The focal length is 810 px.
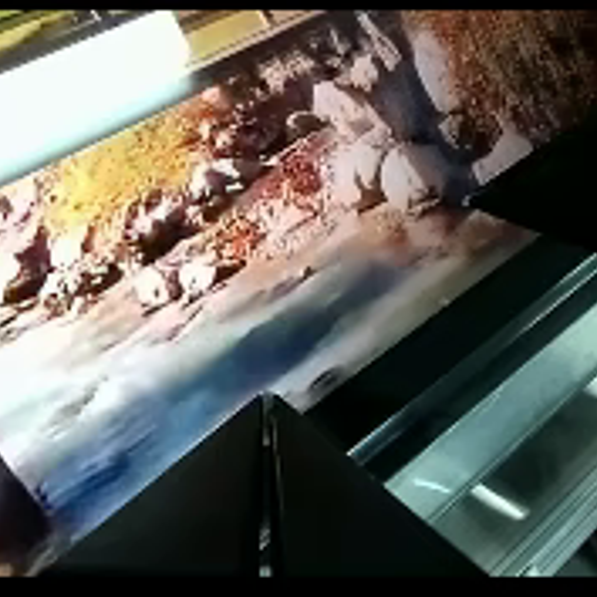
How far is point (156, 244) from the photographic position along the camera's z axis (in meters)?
0.43

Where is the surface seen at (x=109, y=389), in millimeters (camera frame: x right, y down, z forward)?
(-97, 47, 412)

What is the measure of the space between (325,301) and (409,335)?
6.2 cm

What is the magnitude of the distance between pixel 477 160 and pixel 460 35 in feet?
0.27

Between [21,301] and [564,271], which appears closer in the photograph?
[21,301]

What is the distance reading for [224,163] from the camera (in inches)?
17.64

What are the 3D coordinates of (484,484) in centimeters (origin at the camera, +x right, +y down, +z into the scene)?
(11.6, 11.6, 51.2)

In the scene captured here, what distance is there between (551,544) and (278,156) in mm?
294

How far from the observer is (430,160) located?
0.52 m

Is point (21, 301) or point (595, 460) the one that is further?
point (595, 460)

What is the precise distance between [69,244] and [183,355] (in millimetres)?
84

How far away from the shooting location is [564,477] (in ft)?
1.76

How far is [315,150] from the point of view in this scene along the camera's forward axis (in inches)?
18.83

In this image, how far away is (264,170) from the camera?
461 mm

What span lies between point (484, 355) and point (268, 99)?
0.690 feet

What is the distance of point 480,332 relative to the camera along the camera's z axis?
20.68 inches

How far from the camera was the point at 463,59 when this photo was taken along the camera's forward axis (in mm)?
536

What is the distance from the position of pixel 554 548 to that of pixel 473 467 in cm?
7.2

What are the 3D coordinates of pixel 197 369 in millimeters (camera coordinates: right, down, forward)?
(-55, 38, 436)

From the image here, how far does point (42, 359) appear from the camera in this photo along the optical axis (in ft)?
1.30
